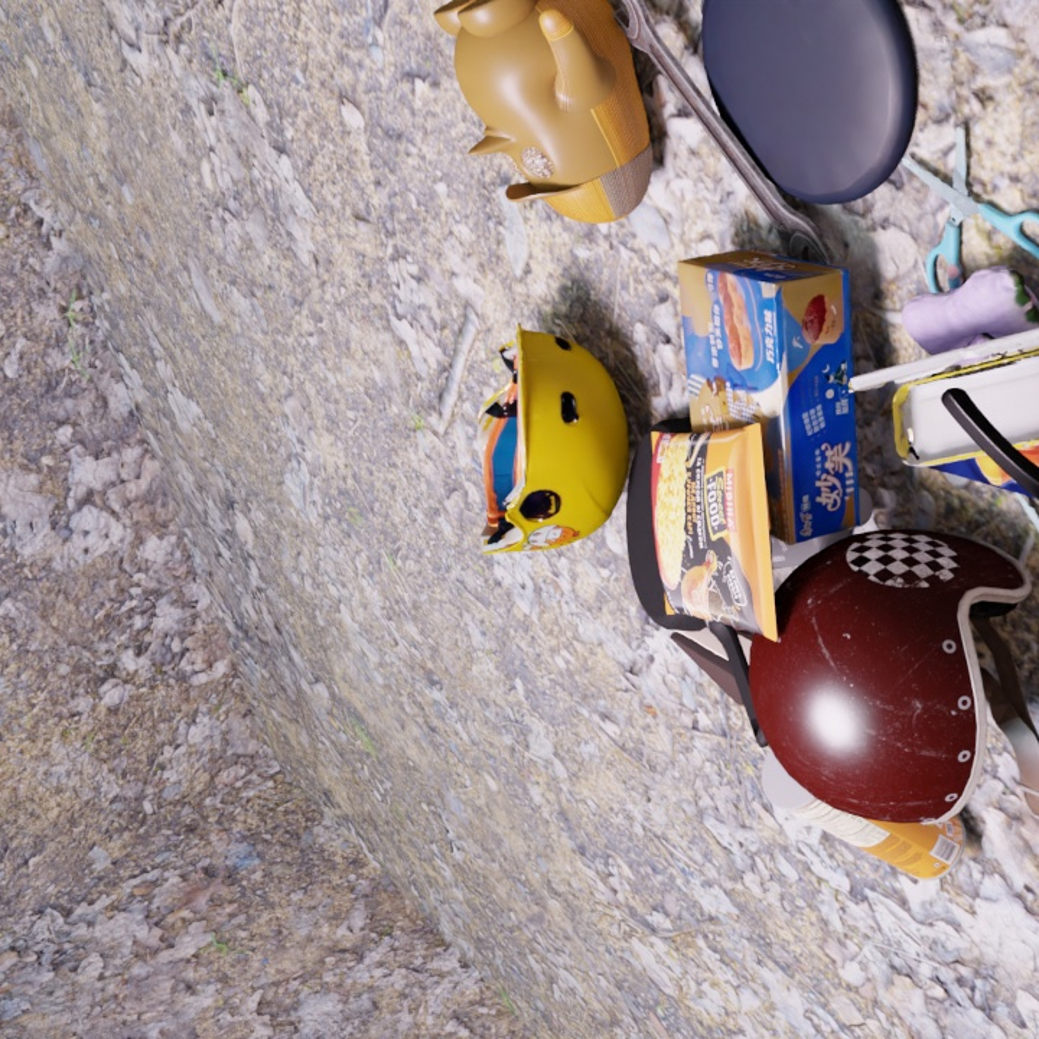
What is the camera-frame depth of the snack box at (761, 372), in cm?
104.5
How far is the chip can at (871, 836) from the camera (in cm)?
119.3
